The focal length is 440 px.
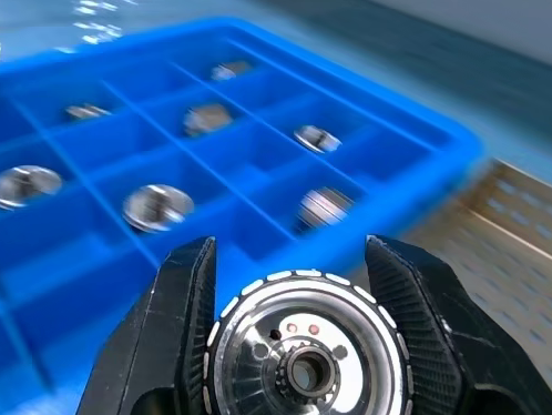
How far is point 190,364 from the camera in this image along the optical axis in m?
0.06

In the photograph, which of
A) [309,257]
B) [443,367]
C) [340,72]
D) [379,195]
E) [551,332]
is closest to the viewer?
[443,367]

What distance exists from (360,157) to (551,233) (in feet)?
0.38

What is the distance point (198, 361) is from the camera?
0.07 m

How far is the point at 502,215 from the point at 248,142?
0.16 meters

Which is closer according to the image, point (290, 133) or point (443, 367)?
point (443, 367)

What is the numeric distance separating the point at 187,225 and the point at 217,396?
132 mm

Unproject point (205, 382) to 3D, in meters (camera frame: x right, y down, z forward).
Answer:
(-0.012, 0.029, 0.072)

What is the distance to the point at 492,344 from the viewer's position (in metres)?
0.07

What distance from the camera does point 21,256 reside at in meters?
0.20

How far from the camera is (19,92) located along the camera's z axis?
0.25 m

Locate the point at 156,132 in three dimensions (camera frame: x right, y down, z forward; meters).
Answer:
(-0.069, -0.044, 0.250)

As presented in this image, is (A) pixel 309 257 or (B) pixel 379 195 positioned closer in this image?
(A) pixel 309 257

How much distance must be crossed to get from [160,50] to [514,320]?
0.28 metres

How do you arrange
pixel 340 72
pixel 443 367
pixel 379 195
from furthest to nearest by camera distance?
pixel 340 72
pixel 379 195
pixel 443 367

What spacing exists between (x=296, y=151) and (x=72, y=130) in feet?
0.42

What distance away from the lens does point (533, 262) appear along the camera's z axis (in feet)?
0.88

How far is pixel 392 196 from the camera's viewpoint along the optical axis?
7.87 inches

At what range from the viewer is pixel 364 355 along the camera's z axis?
0.08 meters

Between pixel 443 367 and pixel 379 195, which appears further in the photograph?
pixel 379 195

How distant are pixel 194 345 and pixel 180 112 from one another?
9.44 inches

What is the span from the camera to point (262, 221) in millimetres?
205

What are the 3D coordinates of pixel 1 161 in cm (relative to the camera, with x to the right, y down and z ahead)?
(-14.6, -2.4, 22.0)
